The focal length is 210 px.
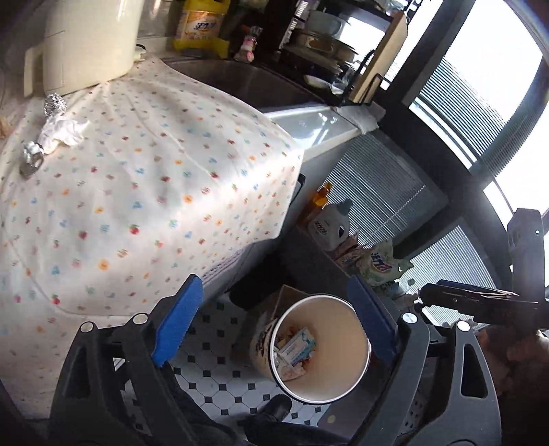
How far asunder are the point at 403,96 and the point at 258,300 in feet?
3.580

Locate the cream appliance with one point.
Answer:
(89, 45)

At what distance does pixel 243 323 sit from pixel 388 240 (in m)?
0.771

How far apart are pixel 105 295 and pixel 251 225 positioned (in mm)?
216

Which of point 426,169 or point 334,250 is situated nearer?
point 426,169

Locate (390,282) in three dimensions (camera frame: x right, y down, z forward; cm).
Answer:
(53.0, 28.4, 83.0)

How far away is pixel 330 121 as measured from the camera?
40.4 cm

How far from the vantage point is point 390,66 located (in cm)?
46.8

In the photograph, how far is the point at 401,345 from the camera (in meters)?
0.057

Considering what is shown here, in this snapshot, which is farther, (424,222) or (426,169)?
(424,222)

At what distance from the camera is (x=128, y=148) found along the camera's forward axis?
6.74 inches

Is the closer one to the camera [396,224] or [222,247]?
[222,247]

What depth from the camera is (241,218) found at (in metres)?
0.252

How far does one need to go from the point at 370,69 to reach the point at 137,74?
493mm

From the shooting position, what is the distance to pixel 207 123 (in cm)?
22.6

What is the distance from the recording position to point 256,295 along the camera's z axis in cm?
104.2

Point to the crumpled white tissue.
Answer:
(60, 132)

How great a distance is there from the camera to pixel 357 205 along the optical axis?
0.847 meters

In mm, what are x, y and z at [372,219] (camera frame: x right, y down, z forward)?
(419, -1, 831)
